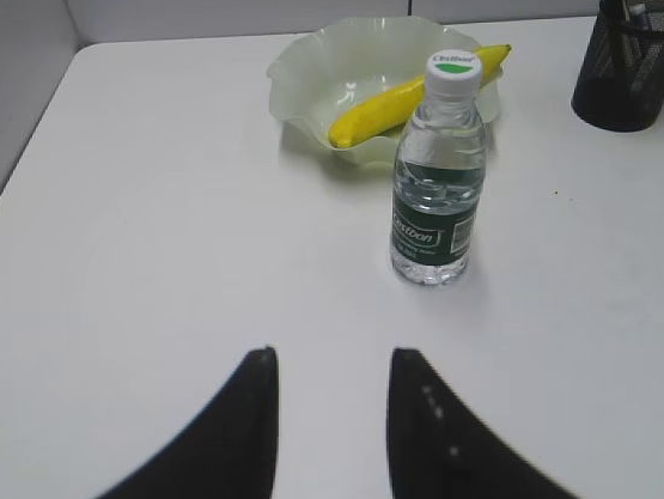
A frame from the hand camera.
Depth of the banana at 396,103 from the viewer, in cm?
54 centimeters.
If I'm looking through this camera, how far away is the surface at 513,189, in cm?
50 centimeters.
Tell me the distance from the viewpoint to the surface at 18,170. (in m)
0.55 meters.
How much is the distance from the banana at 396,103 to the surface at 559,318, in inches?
9 inches.
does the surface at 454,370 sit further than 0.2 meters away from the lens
Yes.
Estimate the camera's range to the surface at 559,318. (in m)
0.42 meters.
